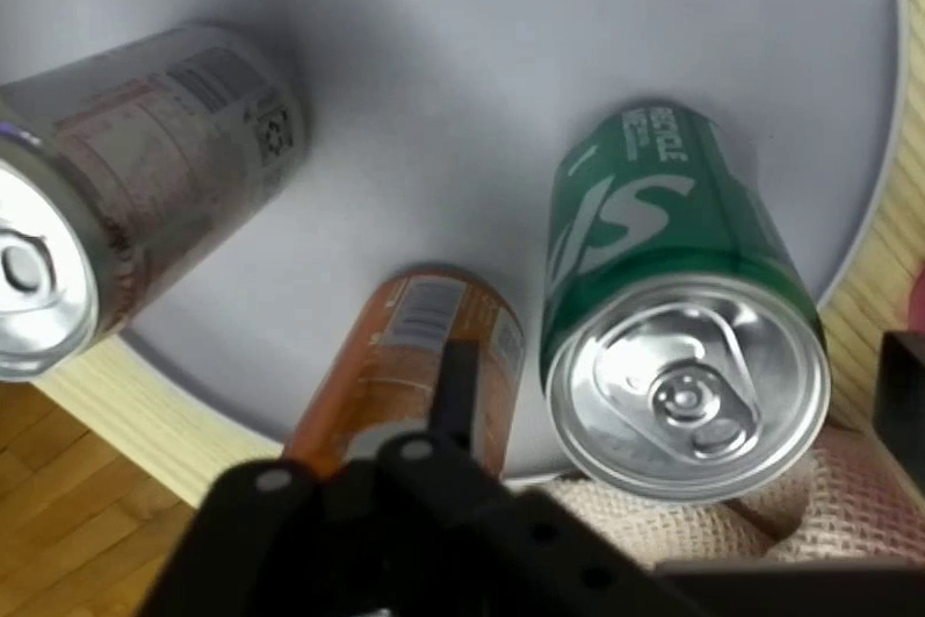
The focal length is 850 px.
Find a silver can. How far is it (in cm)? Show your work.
Pixel: (170, 140)
Edges: (17, 83), (144, 306)
Apparent size = sqrt((144 - 17)^2 + (306 - 83)^2) = 257 px
Real size: about 5.2 cm
Depth = focal length * real size / apparent size = 850 * 5.2 / 257 = 17.2 cm
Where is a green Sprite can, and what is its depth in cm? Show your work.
Pixel: (684, 210)
Edges: (543, 302), (815, 302)
Apparent size = 815 - 543 = 272 px
Real size: about 5.2 cm
Depth = focal length * real size / apparent size = 850 * 5.2 / 272 = 16.2 cm
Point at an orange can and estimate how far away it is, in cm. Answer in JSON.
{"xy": [390, 363], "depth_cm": 22.5}
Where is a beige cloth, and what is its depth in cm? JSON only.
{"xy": [853, 500], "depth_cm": 24.3}
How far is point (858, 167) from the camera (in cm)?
23.5
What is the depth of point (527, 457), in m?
0.293
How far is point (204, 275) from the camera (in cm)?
28.1
